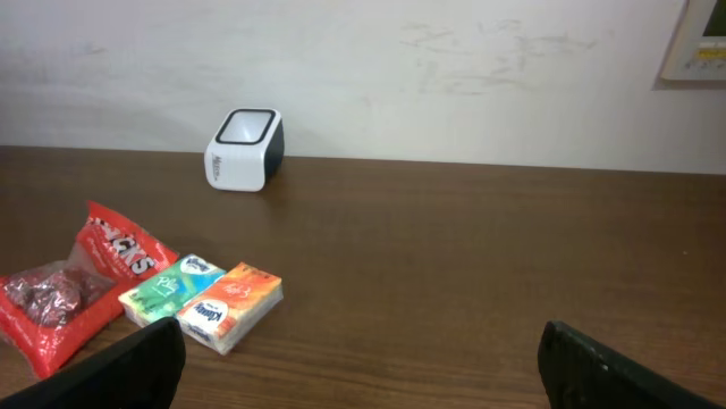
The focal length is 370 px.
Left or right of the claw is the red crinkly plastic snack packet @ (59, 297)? Left
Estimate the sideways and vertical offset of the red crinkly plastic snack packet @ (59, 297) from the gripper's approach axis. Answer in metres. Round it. Left by 0.24 m / down by 0.12 m
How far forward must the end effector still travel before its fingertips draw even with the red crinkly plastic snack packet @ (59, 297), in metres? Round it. 0.16 m
